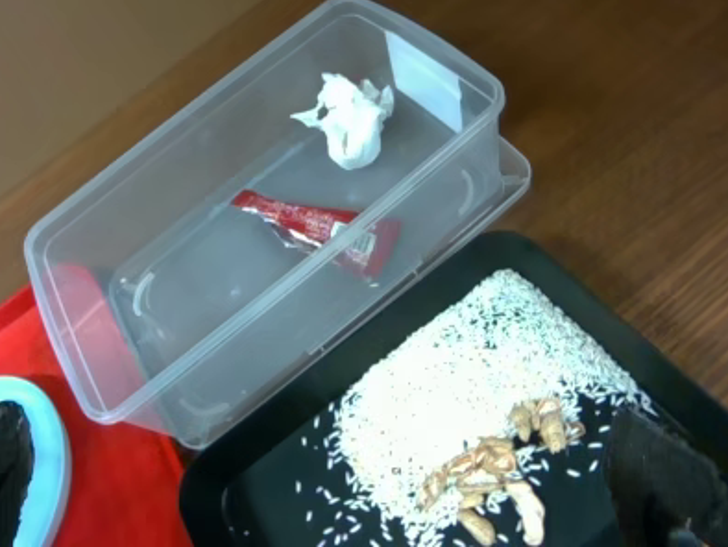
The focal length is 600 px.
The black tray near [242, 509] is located 325 millimetres from the end effector's fingertips.
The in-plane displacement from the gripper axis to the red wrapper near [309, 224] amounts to 9 millimetres to the left and 126 millimetres down.
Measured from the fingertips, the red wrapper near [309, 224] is 362 millimetres away.
